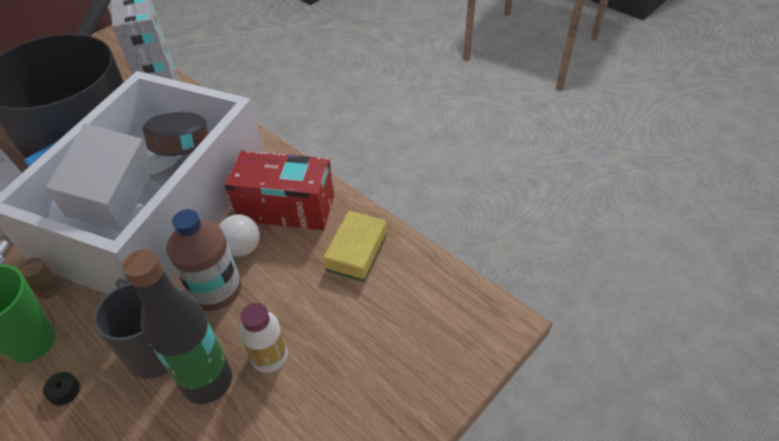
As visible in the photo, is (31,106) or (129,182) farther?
(31,106)

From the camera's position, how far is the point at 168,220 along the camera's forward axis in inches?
29.52

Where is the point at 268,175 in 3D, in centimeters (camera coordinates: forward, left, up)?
(81.3, 16.6, 6.2)

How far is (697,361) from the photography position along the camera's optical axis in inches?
57.47

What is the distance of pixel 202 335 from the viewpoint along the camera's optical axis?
60.3cm

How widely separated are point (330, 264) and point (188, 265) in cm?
18.1

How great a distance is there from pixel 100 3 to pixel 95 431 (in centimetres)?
73.5

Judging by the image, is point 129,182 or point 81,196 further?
point 129,182

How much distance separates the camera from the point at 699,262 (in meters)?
1.656

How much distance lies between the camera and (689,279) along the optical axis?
5.309 feet

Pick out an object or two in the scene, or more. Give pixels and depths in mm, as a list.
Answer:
- can (174, 133): 792 mm
- bottle (203, 261): 690 mm

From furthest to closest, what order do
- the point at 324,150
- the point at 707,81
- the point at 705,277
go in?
1. the point at 707,81
2. the point at 324,150
3. the point at 705,277

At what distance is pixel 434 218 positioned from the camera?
1.786 metres

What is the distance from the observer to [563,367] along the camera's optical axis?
57.37 inches

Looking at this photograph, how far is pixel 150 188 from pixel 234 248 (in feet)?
0.718

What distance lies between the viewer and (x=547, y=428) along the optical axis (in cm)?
136.0

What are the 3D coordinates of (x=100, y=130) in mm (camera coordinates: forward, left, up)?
(739, 360, 113)

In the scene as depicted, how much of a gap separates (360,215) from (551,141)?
1341 mm
